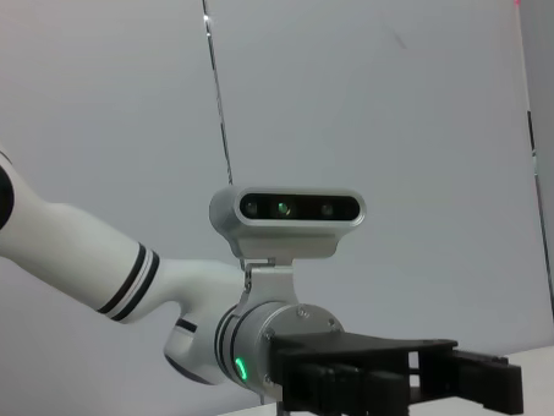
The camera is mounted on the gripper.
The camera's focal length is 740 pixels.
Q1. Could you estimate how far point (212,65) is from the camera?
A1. Around 88.1 centimeters.

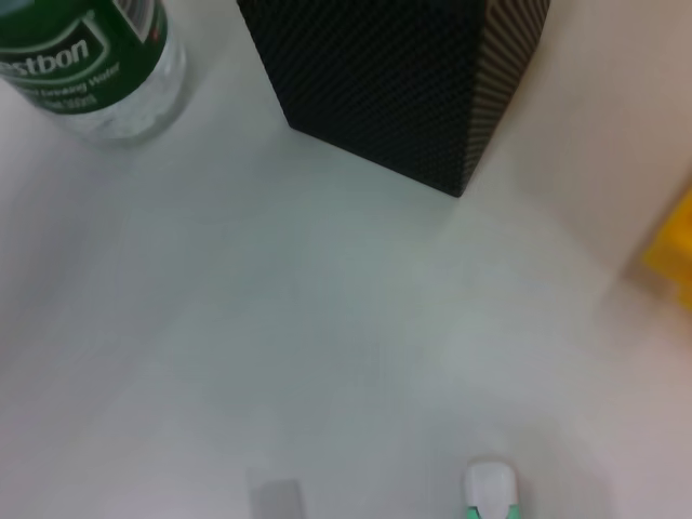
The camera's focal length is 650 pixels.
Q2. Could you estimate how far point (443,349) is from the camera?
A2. Around 22.3 centimeters.

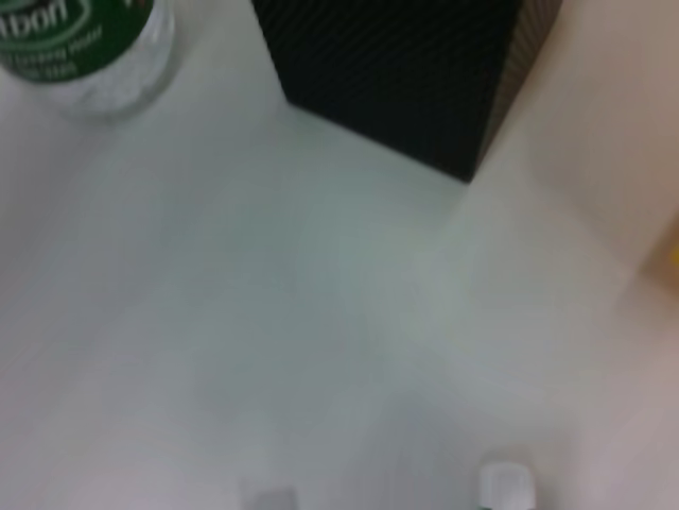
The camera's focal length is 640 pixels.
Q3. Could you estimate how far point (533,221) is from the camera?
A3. Around 21.2 centimeters.

